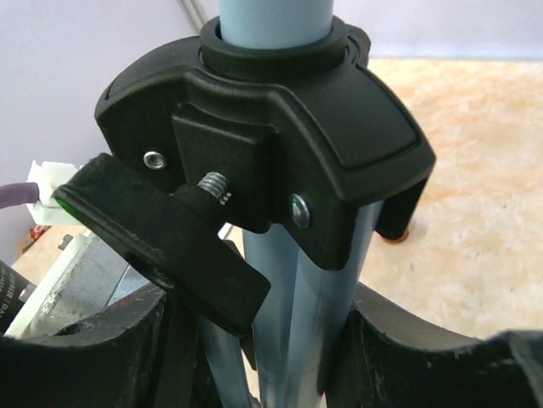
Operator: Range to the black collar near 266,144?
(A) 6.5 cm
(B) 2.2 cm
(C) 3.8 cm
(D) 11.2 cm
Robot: (A)
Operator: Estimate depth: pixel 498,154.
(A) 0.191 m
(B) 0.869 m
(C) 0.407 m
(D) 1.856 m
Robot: (C)
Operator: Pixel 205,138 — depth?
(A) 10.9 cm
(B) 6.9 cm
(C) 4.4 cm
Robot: (B)
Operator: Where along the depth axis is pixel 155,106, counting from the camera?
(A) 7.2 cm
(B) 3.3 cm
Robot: (A)
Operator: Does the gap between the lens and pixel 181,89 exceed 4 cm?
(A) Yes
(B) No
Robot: (A)
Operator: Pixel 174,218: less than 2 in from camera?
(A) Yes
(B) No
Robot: (B)
